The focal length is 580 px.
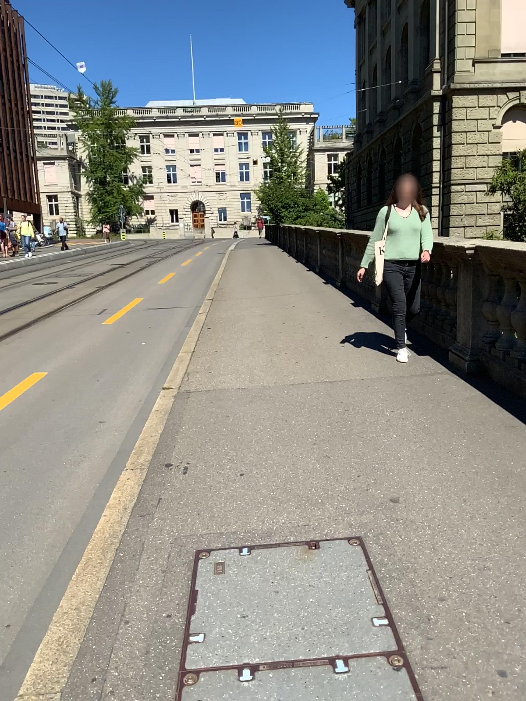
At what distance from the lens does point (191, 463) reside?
137 inches

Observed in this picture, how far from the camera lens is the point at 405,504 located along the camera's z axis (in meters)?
2.81

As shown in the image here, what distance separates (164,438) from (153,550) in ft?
4.58

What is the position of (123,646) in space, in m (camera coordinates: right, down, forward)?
(-0.48, 1.02, 2.00)

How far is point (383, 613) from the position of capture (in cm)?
205

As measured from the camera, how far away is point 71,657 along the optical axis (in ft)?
6.43

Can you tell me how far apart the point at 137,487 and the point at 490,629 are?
6.38ft

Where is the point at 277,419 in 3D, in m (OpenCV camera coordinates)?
(0.09, 0.50, 4.16)

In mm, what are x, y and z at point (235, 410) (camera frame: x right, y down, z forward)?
(-214, 469, 4391)

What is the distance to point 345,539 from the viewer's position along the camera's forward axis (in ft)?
8.31

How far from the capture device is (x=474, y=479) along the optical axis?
9.98ft

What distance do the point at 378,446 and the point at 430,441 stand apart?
0.33 m

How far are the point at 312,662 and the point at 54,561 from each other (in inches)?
54.0

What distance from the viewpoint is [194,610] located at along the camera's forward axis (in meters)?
2.14

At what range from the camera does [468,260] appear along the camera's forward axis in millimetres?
4773

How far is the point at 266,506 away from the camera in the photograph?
2875 mm

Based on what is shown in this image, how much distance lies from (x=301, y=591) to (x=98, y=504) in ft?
4.42

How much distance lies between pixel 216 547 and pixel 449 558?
3.19 feet
